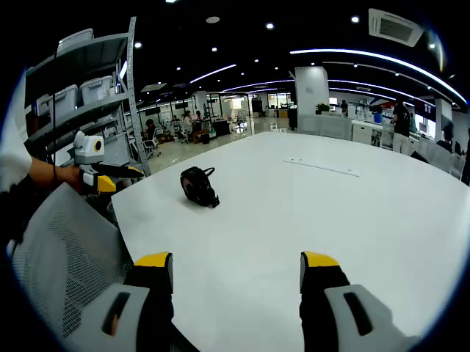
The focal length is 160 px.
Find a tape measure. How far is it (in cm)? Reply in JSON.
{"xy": [197, 185], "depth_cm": 34.6}
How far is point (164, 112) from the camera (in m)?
5.130
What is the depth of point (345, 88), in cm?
443.5
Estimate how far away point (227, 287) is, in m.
0.178
